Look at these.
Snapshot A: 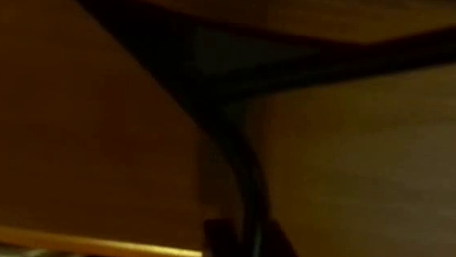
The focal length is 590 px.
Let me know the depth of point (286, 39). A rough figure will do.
It's roughly 19cm from the lens.
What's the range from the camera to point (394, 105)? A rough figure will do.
It's about 20cm away.
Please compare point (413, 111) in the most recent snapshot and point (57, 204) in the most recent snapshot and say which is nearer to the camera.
Point (57, 204) in the most recent snapshot, by the look of it.
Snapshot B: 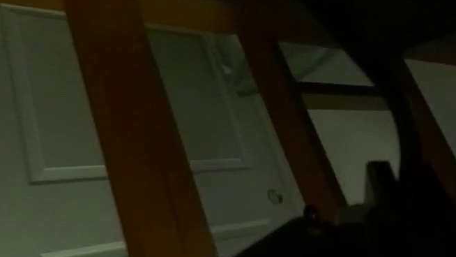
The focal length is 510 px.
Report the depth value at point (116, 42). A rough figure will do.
Roughly 61cm.
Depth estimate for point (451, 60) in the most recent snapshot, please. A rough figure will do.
Somewhere near 121cm.
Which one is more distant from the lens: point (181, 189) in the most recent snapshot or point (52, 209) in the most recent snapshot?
Looks like point (52, 209) in the most recent snapshot.
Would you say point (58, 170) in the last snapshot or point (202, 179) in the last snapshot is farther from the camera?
Point (202, 179) in the last snapshot is more distant.
